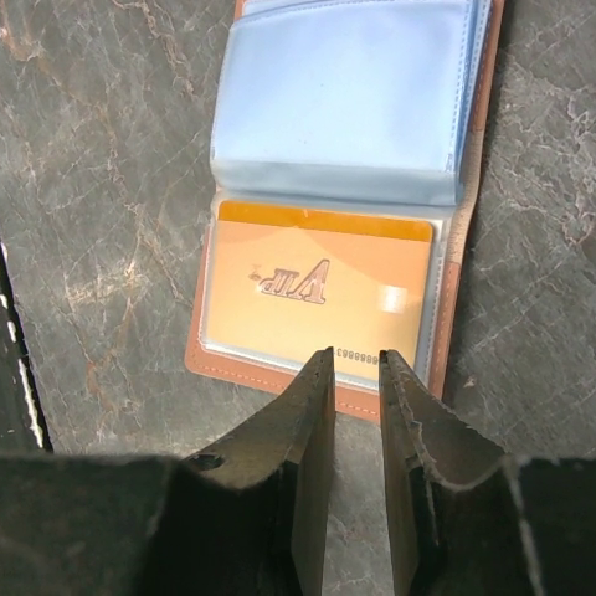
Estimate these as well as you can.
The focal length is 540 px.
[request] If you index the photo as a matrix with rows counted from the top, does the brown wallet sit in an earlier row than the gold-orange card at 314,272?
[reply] no
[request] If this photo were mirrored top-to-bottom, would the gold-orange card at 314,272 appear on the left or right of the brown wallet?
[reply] right
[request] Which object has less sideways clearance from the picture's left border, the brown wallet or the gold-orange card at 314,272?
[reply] the brown wallet
